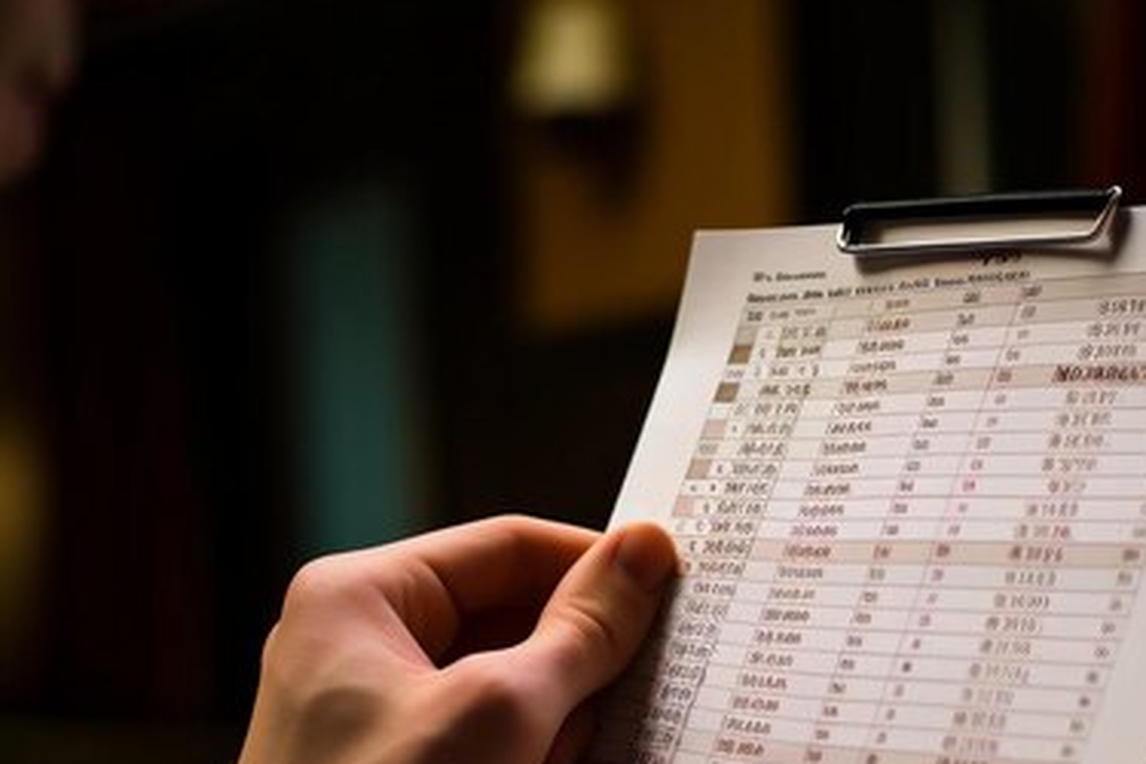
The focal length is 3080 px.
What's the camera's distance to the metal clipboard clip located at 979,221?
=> About 104.0 centimetres.
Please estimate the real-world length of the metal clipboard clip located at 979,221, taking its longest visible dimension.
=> About 9.5 centimetres.
